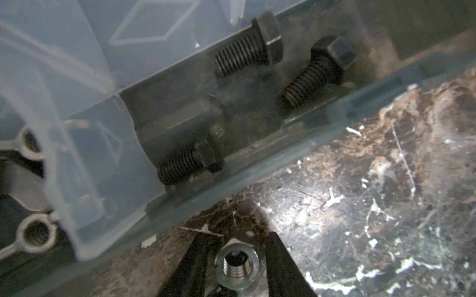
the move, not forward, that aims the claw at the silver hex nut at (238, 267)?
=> 2 mm to the right, 14 mm down
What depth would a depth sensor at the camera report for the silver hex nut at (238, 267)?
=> around 97 mm
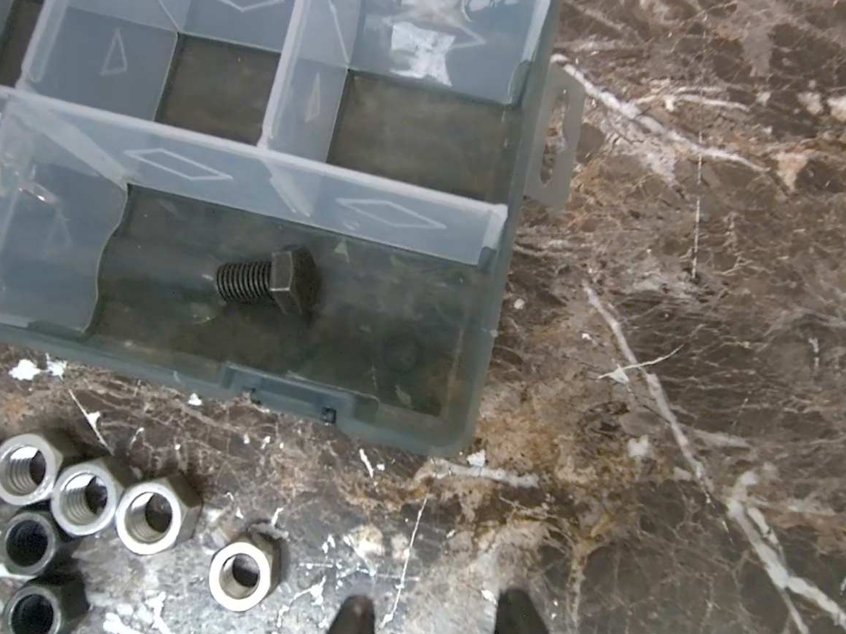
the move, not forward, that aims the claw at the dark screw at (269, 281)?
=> 58 mm to the left, 26 mm up
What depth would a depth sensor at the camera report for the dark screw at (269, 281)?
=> around 174 mm
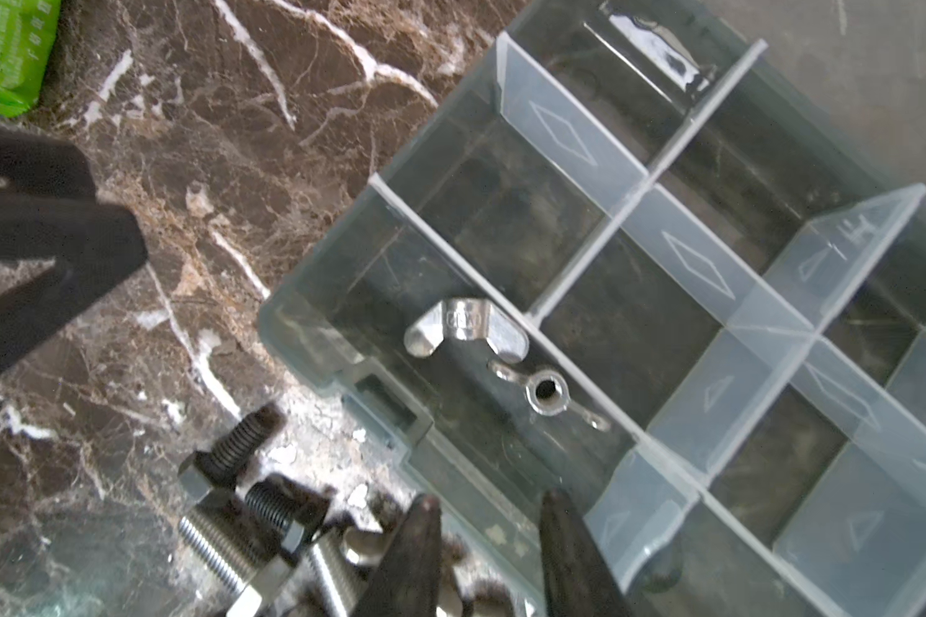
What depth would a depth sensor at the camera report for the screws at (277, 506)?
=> around 179 mm
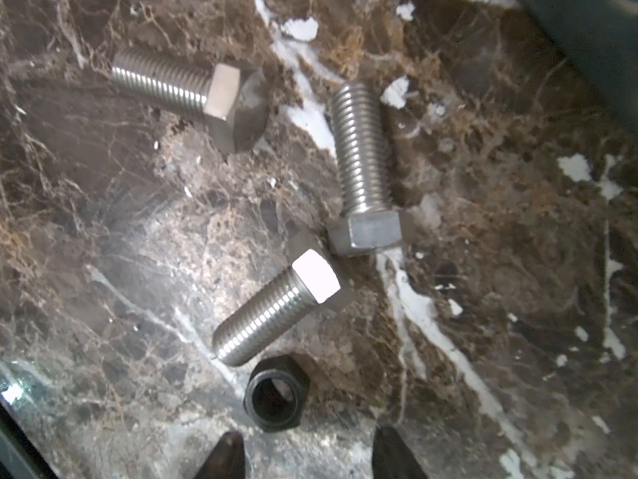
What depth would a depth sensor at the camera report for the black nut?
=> around 120 mm
